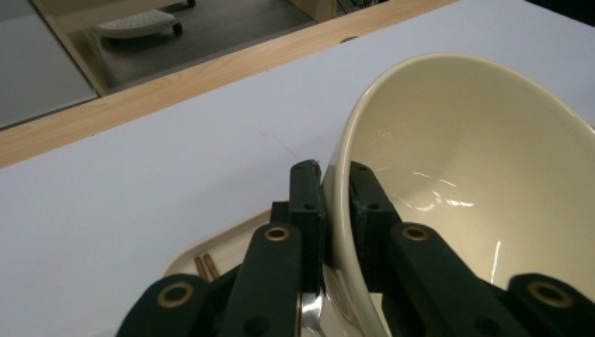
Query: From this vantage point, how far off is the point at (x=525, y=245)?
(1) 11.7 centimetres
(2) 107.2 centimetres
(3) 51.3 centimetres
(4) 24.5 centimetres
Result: 1
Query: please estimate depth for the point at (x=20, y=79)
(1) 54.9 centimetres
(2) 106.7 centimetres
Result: 2
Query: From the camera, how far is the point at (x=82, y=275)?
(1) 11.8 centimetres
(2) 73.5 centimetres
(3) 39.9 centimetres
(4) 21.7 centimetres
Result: 4
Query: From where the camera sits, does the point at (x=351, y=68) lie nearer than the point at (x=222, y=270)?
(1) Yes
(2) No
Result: 2
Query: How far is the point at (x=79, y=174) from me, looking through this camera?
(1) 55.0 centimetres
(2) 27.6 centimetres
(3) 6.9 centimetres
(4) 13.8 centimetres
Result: 2
